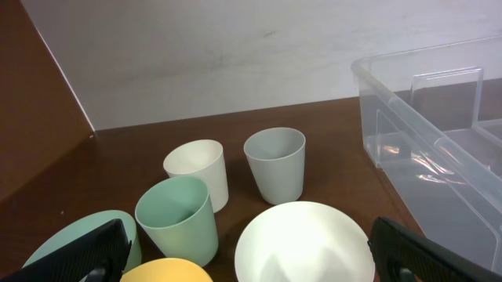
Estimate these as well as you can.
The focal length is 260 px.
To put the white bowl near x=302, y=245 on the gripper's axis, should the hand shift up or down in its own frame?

To aim directly at the white bowl near x=302, y=245, the end effector must shift, in its own frame, down.

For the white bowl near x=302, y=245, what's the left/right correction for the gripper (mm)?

55 mm to the right to line up with the white bowl near x=302, y=245.

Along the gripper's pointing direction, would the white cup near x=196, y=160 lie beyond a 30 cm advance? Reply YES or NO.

NO

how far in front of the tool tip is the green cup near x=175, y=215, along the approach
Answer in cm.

Still 16.4 cm.

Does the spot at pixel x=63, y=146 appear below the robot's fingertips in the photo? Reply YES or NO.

NO.

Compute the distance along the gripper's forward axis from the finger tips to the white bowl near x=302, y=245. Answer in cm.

That'd be 12.8 cm.

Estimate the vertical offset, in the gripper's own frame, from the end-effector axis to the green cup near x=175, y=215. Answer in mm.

For the arm to point straight at the green cup near x=175, y=215, its up/down shift in the gripper frame is 143 mm down.

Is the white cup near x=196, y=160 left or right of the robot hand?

Confirmed: left.

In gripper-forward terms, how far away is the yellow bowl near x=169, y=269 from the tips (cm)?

That'd be 9.0 cm.

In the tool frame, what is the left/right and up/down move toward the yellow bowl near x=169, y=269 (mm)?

The sideways and vertical offset from the gripper's axis to the yellow bowl near x=169, y=269 is 77 mm to the left and 142 mm down.

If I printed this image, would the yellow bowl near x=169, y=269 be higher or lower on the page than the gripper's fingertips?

The yellow bowl near x=169, y=269 is lower in the image.

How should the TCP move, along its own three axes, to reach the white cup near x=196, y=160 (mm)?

In the end effector's own frame, reaching the white cup near x=196, y=160 takes a move of 80 mm to the left, 114 mm down and 248 mm forward.

